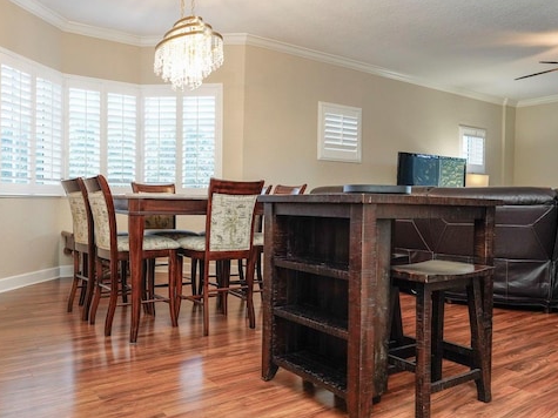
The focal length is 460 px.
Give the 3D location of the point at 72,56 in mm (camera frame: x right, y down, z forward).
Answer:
(-2227, -1640, 5042)

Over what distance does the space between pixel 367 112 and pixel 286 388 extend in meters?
5.10

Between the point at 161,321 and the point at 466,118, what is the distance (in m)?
6.52

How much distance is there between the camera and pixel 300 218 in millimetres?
2128

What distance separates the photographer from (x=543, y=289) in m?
3.44

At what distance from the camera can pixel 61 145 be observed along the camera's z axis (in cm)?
495

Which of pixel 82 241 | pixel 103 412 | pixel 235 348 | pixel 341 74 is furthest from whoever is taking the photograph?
pixel 341 74

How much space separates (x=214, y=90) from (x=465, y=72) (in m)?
3.76

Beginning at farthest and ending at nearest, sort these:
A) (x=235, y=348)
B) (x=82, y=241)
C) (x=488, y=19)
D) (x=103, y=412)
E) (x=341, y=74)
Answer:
(x=341, y=74) > (x=488, y=19) > (x=82, y=241) > (x=235, y=348) > (x=103, y=412)

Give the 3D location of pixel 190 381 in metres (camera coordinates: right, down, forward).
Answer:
(-0.40, 0.79, 2.14)

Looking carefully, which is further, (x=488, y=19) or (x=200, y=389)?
(x=488, y=19)

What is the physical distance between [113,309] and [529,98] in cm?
811

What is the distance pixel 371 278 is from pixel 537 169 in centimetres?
800

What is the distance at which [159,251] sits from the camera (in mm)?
2956

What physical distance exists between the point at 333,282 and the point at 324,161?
13.8 feet

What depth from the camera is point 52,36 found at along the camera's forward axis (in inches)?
191

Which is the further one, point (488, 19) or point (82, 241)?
point (488, 19)

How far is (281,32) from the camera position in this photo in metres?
5.17

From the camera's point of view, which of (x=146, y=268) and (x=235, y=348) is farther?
(x=146, y=268)

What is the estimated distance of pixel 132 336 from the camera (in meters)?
2.72

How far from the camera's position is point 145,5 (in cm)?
446

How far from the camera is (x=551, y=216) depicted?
335 centimetres

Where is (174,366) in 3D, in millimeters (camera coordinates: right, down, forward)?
(-520, 787, 2321)
